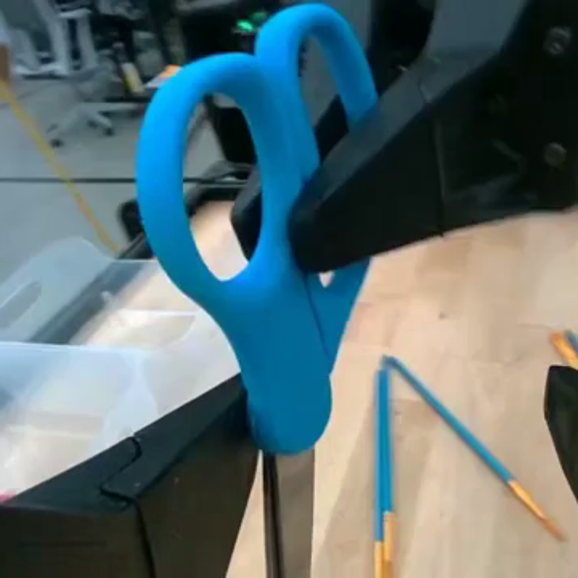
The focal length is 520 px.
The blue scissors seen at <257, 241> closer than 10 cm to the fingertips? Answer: Yep
